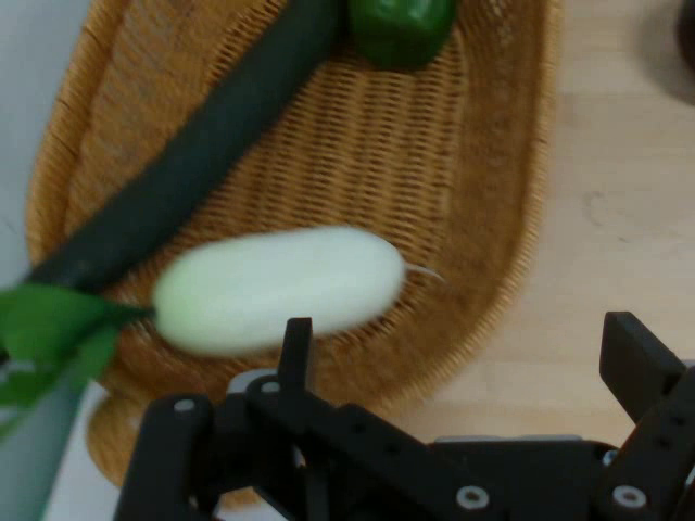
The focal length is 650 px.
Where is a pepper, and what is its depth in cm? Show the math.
Pixel: (401, 24)
Edges: (351, 35), (449, 35)
Span in pixels = 449 - 351 = 98 px
Actual span ≈ 6.0 cm
Distance = focal length × actual span / span in pixels = 650 × 6.0 / 98 = 39.8 cm
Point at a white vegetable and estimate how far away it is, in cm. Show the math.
Pixel: (277, 287)
Edges: (155, 315), (403, 259)
Span in pixels = √((403 - 155)² + (315 - 259)²) = 254 px
Actual span ≈ 13.1 cm
Distance = focal length × actual span / span in pixels = 650 × 13.1 / 254 = 33.5 cm
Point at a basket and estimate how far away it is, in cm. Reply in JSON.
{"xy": [478, 195], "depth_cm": 38.8}
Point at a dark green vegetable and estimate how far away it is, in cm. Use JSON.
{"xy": [197, 163], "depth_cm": 36.1}
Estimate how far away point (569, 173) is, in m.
0.397
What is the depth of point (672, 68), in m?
0.413
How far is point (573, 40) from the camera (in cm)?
43.0
